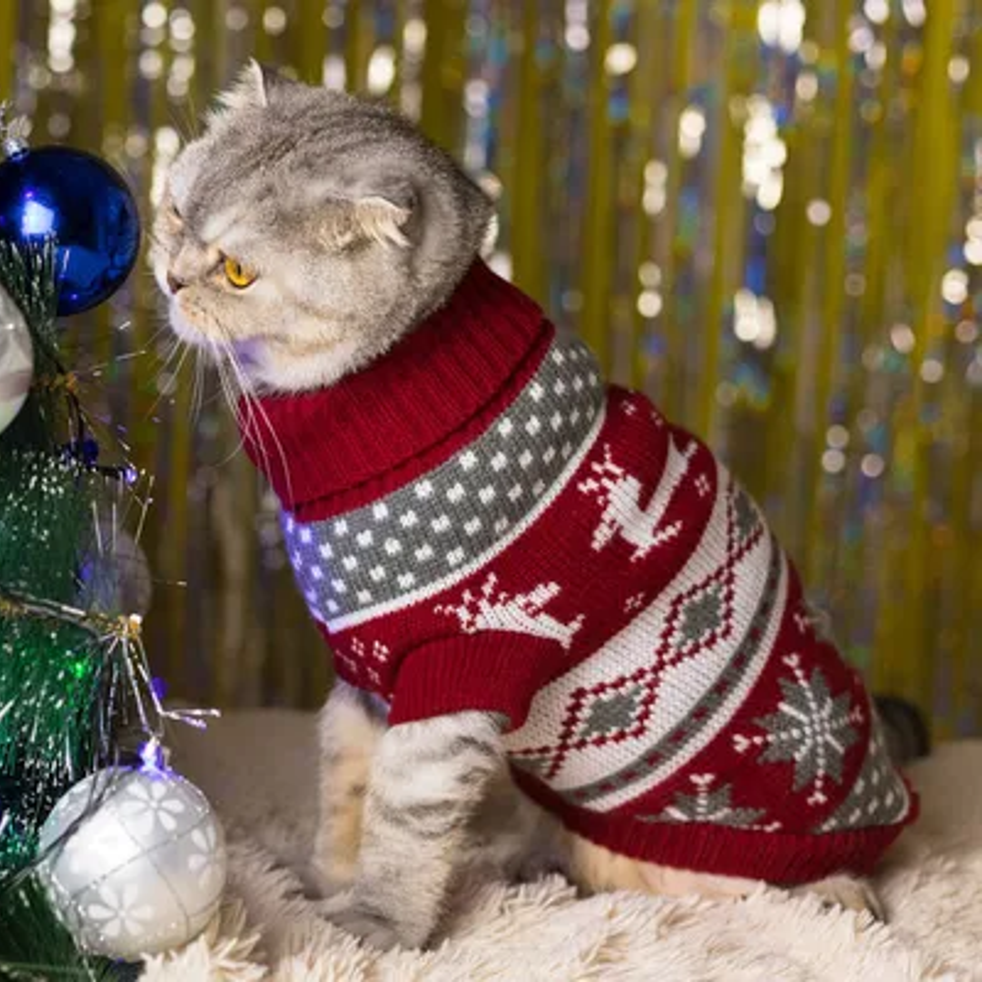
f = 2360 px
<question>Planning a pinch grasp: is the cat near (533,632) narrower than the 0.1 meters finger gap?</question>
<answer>nope</answer>
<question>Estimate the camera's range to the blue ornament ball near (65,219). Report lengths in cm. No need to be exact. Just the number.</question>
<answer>90</answer>
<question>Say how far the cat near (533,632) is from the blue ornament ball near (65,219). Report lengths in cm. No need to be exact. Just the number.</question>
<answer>24</answer>
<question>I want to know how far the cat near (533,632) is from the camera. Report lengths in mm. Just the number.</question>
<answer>921</answer>
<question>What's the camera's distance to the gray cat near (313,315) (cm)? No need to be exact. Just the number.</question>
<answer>92</answer>
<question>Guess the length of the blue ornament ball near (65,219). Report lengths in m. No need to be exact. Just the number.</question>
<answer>0.06</answer>
